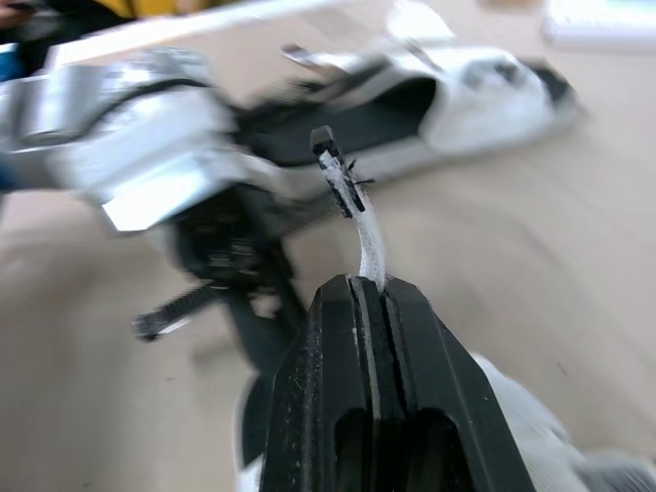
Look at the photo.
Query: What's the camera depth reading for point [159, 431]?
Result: Roughly 17.8cm
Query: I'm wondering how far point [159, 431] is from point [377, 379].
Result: Roughly 15.7cm
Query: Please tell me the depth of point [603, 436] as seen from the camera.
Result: Roughly 15.6cm
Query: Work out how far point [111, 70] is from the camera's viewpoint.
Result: Roughly 16.8cm
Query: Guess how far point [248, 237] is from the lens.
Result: Roughly 15.2cm
